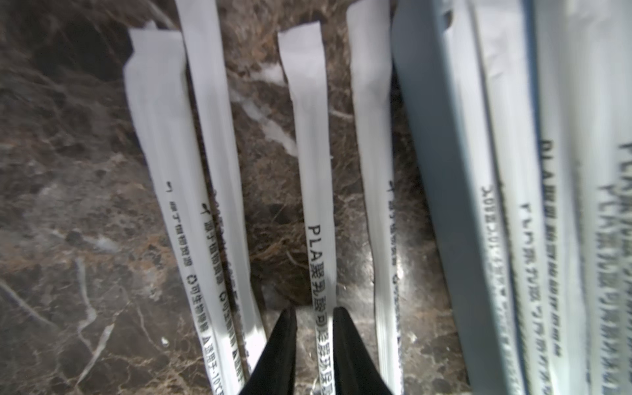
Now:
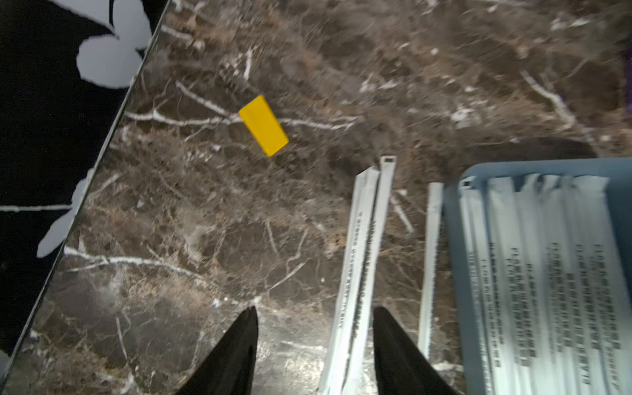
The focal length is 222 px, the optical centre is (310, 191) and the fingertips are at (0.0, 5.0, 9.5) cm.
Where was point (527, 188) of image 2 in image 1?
out of view
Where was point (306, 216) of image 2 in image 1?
[62, 231]
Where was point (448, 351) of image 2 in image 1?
[442, 379]
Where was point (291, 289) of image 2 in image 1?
[114, 372]
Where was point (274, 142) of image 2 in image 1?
out of view
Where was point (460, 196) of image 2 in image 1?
[447, 20]
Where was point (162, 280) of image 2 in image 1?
out of view
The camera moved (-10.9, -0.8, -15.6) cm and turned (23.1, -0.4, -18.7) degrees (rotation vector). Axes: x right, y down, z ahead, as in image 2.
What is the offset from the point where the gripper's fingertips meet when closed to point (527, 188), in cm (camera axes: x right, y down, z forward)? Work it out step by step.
In image 1: out of view, so can't triangulate
Estimated depth ≈ 23.1 cm
Right of the camera = (x − centre x) × depth ÷ focal length = (527 − 310) × 23.1 ÷ 222 = 22.6 cm
Down from the camera = (y − centre y) × depth ÷ focal length = (188 − 191) × 23.1 ÷ 222 = -0.3 cm
From the fingertips = (right, down, depth) − fingertips = (22.6, -0.3, 23.1) − (0.0, 5.0, 9.5) = (22.6, -5.3, 13.6) cm
If I closed now, would that point be between the fingertips? no
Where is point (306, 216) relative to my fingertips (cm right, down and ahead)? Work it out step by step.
In image 1: (62, 231)
Lens distortion: small
With the camera's turn undone = (62, 231) rotated by (-23.1, 0.4, 18.7) degrees = (30, 238)
Shift in x = 30 − 306 = -276 px
Pixels from centre = 30 − 310 = -280 px
Depth = (focal length × move right − pixels from centre × move ahead) ÷ shift = (222 × (-10.9) − (-280) × (-15.6)) ÷ (-276) = (-2419.8 − 4368) ÷ (-276) = -6787.8 ÷ (-276) = 24.6 cm
Right of the camera ≈ -0.4 cm
Down from the camera ≈ 2.6 cm
From the fingertips = (right, down, depth) − fingertips = (-0.4, 2.6, 24.6) − (0.0, 5.0, 9.5) = (-0.4, -2.4, 15.1) cm
If I closed now, would that point be between the fingertips? no
